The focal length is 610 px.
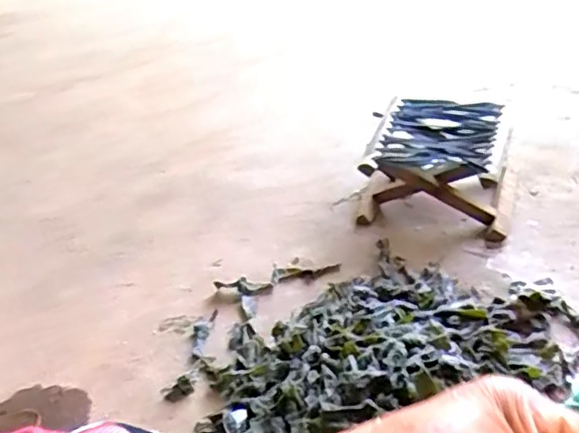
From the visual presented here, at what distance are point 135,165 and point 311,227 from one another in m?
0.50

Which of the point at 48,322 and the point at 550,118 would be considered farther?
the point at 550,118

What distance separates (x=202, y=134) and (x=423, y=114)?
601 mm

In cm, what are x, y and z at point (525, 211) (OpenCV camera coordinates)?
(41.9, -0.9, 108.7)

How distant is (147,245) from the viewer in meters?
1.14

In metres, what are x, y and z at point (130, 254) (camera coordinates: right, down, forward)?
(-0.286, 0.069, 1.104)

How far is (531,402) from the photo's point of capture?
202mm

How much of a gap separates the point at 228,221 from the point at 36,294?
36.8cm

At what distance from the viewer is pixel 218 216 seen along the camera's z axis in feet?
3.85

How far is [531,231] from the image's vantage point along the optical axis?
1.05 meters

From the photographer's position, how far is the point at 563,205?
3.644 ft

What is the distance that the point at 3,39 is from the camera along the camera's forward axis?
2314 millimetres

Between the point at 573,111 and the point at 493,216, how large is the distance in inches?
19.78

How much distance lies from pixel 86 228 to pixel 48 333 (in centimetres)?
33.1

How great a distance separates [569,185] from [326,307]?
564 mm

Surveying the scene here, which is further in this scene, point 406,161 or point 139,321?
point 406,161

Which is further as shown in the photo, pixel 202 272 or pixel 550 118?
pixel 550 118

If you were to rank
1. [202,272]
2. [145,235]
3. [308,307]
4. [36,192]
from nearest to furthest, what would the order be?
[308,307] → [202,272] → [145,235] → [36,192]

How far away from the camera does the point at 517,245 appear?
102.5 cm

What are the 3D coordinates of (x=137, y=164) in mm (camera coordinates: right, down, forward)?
(-351, -119, 1412)

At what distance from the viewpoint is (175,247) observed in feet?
3.68

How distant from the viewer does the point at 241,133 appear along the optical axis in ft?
4.86

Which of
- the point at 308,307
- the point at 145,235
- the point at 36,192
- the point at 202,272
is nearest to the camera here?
the point at 308,307
